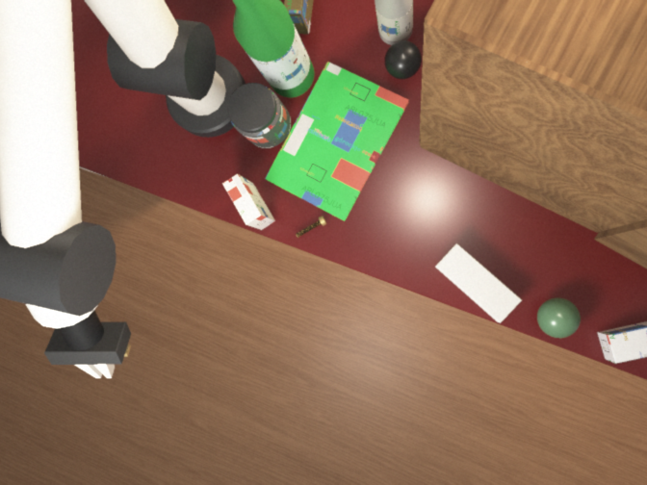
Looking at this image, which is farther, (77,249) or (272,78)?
(272,78)

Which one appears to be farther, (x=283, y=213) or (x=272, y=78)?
(x=283, y=213)

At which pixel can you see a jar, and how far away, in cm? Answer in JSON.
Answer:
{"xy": [259, 114], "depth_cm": 80.6}

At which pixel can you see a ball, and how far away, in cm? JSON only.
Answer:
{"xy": [558, 318], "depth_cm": 76.2}

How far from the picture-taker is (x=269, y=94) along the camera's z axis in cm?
80.6

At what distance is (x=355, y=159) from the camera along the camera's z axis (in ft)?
2.85

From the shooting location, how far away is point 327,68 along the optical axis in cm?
88.7

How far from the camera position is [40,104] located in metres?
0.51

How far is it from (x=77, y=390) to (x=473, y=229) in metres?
1.60

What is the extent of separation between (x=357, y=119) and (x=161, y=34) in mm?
329

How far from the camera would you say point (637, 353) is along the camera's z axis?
75.4 centimetres

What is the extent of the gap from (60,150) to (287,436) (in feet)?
4.72

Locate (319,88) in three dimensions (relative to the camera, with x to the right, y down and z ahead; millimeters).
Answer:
(-7, -248, 887)

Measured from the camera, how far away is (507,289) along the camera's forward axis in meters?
0.79

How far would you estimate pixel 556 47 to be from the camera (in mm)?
432

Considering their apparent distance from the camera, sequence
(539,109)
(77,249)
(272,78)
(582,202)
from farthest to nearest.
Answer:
1. (272,78)
2. (582,202)
3. (77,249)
4. (539,109)

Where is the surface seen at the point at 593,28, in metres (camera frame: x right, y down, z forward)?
(0.209, -0.166, 0.429)

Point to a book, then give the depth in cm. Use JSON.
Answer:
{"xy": [337, 140], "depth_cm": 87.6}

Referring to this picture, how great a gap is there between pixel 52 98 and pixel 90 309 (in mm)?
230

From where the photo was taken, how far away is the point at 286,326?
180.2cm
